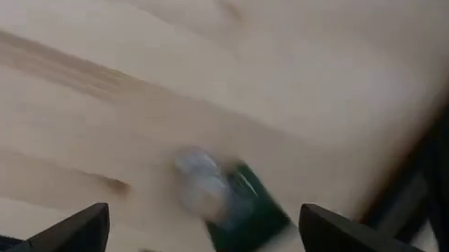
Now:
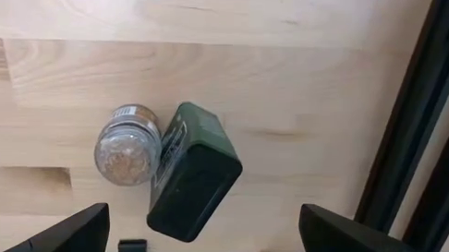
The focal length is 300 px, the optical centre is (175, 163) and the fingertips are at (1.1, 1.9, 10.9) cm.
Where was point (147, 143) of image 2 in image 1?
[225, 192]
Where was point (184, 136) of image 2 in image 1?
[254, 196]
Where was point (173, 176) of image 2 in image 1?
[247, 221]
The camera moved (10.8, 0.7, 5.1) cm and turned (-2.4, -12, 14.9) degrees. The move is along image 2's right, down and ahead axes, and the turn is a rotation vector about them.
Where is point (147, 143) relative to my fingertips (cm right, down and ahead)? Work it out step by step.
Match in image 1: (225, 192)
Lens distortion: small
Without the rotation = (225, 192) rotated by (2.4, 12, -14.9) degrees = (297, 158)
Parallax in x = 297 - 147 = 150 px
Pixels from centre = 297 - 175 = 122 px
Depth = (focal length × move right - pixels from centre × move ahead) / parallax = (300 × 10.8 - 122 × 5.1) / 150 = (3240 - 622.2) / 150 = 2617.8 / 150 = 17.5 cm
Right of the camera = (x - centre x) × depth / focal length = (147 - 175) × 17.5 / 300 = -1.6 cm
Down from the camera = (y - centre y) × depth / focal length = (143 - 163) × 17.5 / 300 = -1.2 cm
From the fingertips = (right, down, depth) - fingertips = (-1.6, -1.2, 17.5) - (1.1, 1.9, 10.9) = (-2.7, -3.1, 6.6) cm
Between the fingers? no
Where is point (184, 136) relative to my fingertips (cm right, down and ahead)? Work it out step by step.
Match in image 1: (254, 196)
Lens distortion: small
Without the rotation = (254, 196) rotated by (2.4, 12, -14.9) degrees = (330, 154)
Parallax in x = 330 - 184 = 146 px
Pixels from centre = 330 - 175 = 155 px
Depth = (focal length × move right - pixels from centre × move ahead) / parallax = (300 × 10.8 - 155 × 5.1) / 146 = (3240 - 790.5) / 146 = 2449.5 / 146 = 16.8 cm
Right of the camera = (x - centre x) × depth / focal length = (184 - 175) × 16.8 / 300 = 0.5 cm
Down from the camera = (y - centre y) × depth / focal length = (136 - 163) × 16.8 / 300 = -1.5 cm
From the fingertips = (right, down, depth) - fingertips = (0.5, -1.5, 16.8) - (1.1, 1.9, 10.9) = (-0.6, -3.4, 5.9) cm
Between the fingers? no
